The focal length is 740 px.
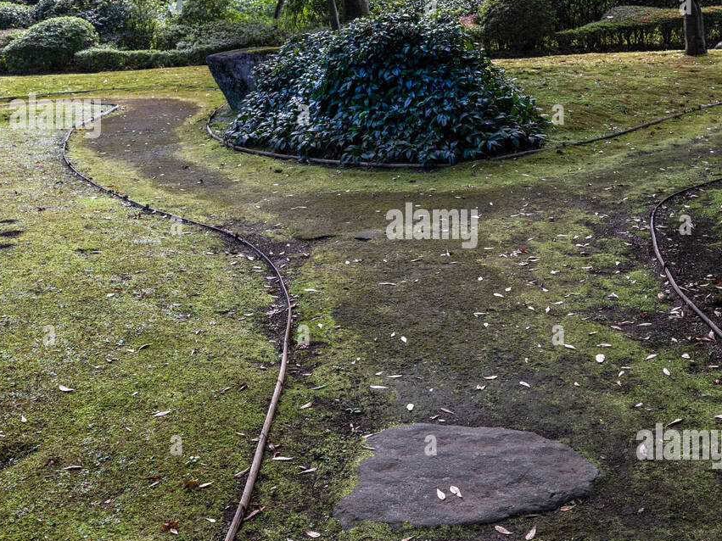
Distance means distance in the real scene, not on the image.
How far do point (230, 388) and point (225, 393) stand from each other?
0.05 meters

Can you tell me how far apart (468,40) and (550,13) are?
23.1 ft

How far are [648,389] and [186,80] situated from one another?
48.9 feet

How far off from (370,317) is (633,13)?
14600mm

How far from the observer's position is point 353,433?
3893 millimetres

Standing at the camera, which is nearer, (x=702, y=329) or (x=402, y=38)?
(x=702, y=329)

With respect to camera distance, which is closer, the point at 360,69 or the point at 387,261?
the point at 387,261

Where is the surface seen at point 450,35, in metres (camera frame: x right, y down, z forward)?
(1.22, -3.21, 9.98)

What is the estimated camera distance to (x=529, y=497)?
10.6 feet

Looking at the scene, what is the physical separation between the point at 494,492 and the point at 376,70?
24.8 ft

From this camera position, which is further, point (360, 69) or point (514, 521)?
point (360, 69)

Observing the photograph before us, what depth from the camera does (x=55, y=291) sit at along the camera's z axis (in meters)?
5.75

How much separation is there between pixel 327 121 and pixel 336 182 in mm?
1558

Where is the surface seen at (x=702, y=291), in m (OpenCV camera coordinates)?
(2.45, 0.15, 5.09)

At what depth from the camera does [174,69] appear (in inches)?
741

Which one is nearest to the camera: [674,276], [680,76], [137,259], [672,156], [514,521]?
[514,521]

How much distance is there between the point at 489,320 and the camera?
5.01m

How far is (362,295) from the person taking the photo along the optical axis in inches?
219

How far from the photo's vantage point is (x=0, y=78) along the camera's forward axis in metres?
18.4

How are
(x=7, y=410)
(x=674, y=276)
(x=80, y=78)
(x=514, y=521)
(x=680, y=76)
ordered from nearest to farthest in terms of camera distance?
(x=514, y=521) < (x=7, y=410) < (x=674, y=276) < (x=680, y=76) < (x=80, y=78)

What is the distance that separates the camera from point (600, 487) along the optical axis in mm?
3275

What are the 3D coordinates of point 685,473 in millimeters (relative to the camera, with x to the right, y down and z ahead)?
(1499, 942, 3301)

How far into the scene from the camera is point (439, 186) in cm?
813
